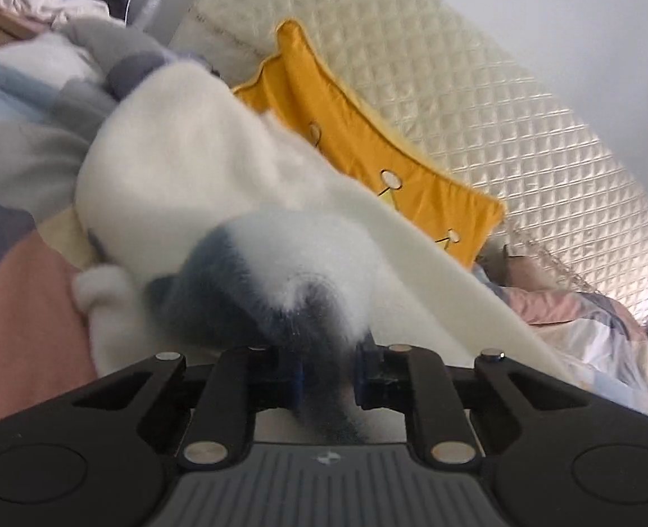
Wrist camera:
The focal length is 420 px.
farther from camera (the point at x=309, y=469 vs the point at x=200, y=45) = point at x=200, y=45
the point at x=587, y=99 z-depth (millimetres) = 1004
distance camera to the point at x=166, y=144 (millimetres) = 366
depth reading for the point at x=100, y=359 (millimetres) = 240
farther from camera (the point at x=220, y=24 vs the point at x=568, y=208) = point at x=568, y=208
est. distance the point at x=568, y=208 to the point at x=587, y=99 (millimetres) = 347
